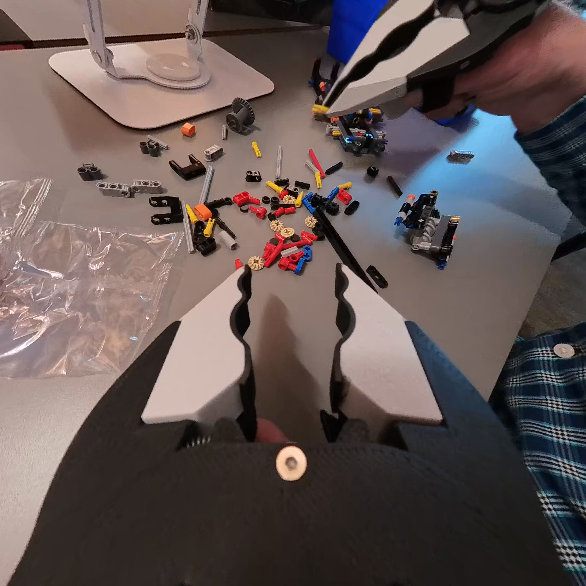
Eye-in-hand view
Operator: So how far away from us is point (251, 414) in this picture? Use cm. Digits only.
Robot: 14.7
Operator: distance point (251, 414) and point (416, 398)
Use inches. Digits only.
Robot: 4.3
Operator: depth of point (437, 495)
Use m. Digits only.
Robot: 0.045
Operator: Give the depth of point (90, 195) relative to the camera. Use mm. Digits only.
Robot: 202
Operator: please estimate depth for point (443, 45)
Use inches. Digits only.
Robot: 6.6
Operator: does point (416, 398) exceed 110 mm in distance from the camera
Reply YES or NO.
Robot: NO
